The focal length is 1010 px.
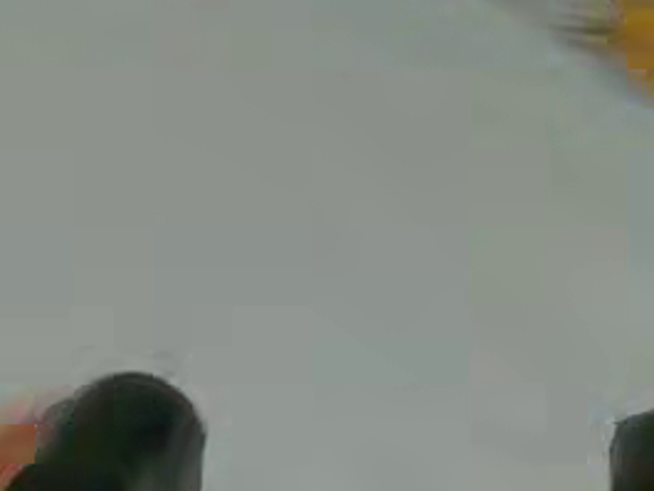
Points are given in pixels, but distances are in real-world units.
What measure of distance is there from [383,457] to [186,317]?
0.10 m

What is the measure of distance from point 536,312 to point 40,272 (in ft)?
0.72

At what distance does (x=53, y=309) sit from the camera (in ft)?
1.31

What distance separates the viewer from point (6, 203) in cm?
45.7

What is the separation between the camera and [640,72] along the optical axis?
2.482ft

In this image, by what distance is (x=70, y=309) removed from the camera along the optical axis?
400 millimetres

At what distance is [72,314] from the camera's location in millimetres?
399

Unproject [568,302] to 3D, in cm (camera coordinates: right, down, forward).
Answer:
(11.3, 2.7, 47.3)

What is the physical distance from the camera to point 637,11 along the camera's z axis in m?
0.85

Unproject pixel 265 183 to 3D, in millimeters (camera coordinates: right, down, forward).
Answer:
(-31, -30, 515)

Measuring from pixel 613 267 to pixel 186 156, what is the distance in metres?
0.22

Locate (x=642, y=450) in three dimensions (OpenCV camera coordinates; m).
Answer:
(0.032, 0.020, 0.099)

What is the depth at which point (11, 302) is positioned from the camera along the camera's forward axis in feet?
1.31

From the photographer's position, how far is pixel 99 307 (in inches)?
15.96

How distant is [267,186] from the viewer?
0.51 m

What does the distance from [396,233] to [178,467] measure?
0.40 metres

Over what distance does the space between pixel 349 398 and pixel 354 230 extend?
0.13m
